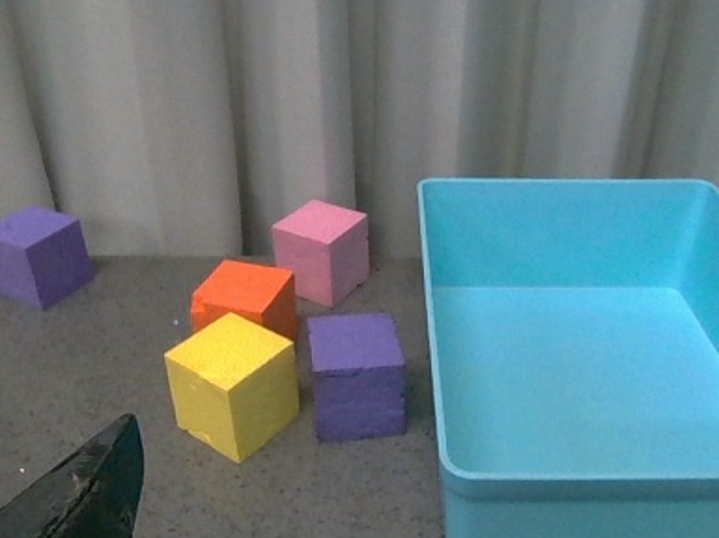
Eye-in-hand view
Tell me how far into the scene the point at (647, 163) sits, measured from the camera. [cm] Tell me briefly.
The point at (647, 163) appears at a camera distance of 71.0 cm.
Tell me how far into the scene the point at (226, 150) sits, measured from the camera. [cm] Tell me briefly.
The point at (226, 150) appears at a camera distance of 67.2 cm.
Tell me how far into the scene the point at (236, 28) sits, measured from the camera. [cm] Tell me briefly.
The point at (236, 28) appears at a camera distance of 63.6 cm.
Tell me how far into the scene the point at (451, 28) sits, measured from the camera. [cm] Tell me briefly.
The point at (451, 28) appears at a camera distance of 61.1 cm.
Tell me how far into the scene the point at (643, 395) sits, measured from the camera. [cm] Tell me briefly.
The point at (643, 395) appears at a camera distance of 51.8 cm.
